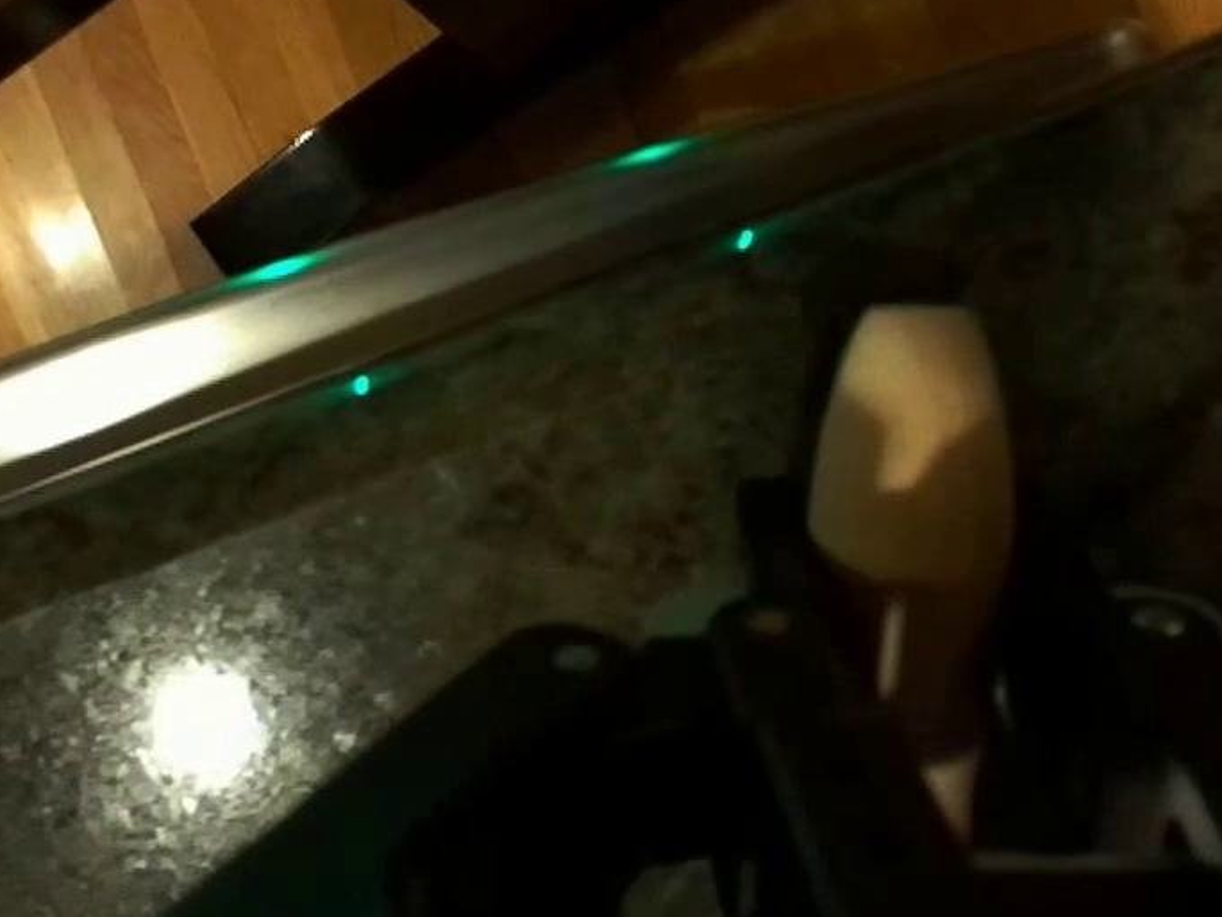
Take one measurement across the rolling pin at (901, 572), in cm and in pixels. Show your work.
Actual size ~ 1.9 cm
Edges: (836, 572), (1008, 572)
Size in pixels = 1008 - 836 = 172 px
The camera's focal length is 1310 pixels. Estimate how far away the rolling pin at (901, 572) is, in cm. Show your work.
Depth = focal length * actual size / size in pixels = 1310 * 1.9 / 172 = 14.5 cm
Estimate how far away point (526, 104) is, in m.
1.06
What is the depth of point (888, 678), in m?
0.15
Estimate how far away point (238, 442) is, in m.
0.20
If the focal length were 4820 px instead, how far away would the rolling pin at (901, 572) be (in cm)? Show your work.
Depth = focal length * actual size / size in pixels = 4820 * 1.9 / 172 = 53.2 cm
